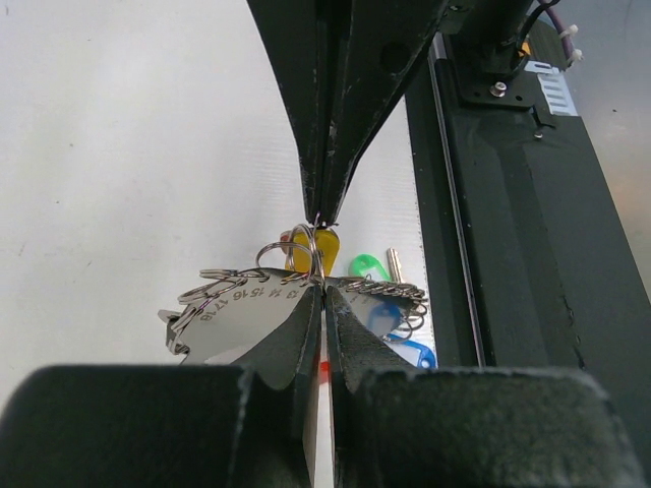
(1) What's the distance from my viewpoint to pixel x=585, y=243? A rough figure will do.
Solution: Roughly 30 cm
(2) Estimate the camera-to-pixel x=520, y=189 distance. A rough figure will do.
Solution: Roughly 32 cm
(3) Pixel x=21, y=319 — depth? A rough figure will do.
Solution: Roughly 23 cm
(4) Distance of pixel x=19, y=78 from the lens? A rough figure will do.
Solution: Roughly 31 cm
